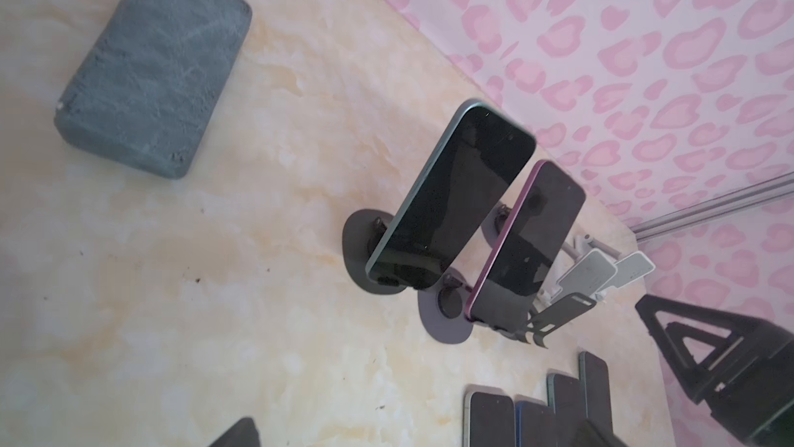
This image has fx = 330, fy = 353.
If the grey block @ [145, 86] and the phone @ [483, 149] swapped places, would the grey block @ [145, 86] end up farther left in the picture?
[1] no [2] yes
[1]

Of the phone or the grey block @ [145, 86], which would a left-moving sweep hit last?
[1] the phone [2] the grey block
[2]

